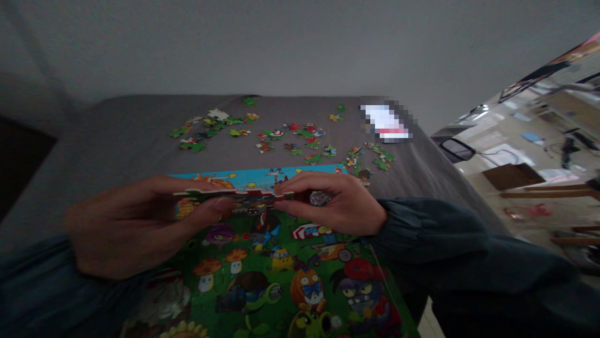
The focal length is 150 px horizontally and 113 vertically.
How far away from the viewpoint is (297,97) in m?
0.378

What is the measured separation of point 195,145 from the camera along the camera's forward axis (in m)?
0.260

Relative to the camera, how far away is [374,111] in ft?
1.322

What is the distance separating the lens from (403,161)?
0.318 metres

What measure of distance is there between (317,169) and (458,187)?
288 mm

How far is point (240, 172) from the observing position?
0.819ft

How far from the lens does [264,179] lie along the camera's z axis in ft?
0.814

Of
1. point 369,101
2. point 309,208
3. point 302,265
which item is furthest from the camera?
point 369,101

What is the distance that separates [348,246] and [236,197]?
7.28 inches

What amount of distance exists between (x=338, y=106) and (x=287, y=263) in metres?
0.431

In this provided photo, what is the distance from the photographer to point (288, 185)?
153 millimetres

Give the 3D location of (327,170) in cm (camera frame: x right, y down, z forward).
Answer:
(4.3, 0.1, 27.8)

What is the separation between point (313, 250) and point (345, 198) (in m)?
0.124

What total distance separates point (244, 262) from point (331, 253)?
11.1 centimetres

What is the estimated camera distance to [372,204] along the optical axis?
0.148 meters

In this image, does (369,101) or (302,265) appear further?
(369,101)

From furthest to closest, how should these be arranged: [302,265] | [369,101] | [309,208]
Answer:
[369,101]
[302,265]
[309,208]

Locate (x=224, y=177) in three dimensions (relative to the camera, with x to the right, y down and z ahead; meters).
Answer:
(-0.128, 0.017, 0.241)

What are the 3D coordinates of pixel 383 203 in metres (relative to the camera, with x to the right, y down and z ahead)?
(0.090, 0.052, 0.171)

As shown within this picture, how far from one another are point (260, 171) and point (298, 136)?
5.00 inches

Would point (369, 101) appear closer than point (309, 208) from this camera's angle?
No

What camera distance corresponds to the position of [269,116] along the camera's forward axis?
0.328 m
